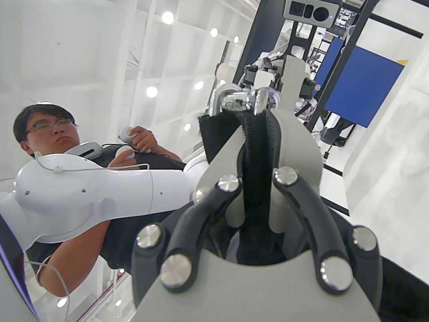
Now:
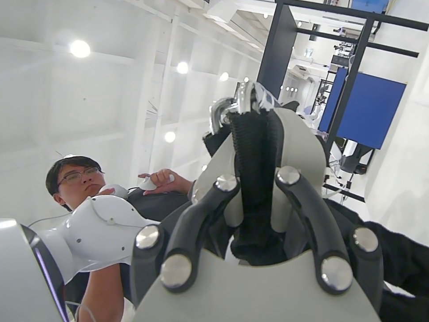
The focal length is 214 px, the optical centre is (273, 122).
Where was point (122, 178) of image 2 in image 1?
[100, 131]
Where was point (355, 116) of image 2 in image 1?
[344, 90]
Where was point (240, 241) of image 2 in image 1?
moved
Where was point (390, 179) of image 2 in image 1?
[373, 161]
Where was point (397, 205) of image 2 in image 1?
[377, 189]
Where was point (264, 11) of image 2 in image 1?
out of view
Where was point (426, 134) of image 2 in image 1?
[419, 122]
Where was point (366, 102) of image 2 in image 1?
[357, 77]
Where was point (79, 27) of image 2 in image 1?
out of view
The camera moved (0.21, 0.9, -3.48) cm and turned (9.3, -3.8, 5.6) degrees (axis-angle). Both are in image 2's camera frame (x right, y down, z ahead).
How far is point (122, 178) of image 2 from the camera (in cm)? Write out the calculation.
In image 1: (100, 131)
Lens distortion: too large to triangulate
Depth ≈ 363.2 cm
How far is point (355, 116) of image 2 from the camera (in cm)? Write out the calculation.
In image 1: (344, 90)
Lens distortion: small
With the camera's turn undone = (344, 90) rotated by (-9.3, 3.8, -5.6) degrees = (357, 117)
Disparity in x = 357 - 355 = 2 px, too small to triangulate
Depth ≈ 152.2 cm
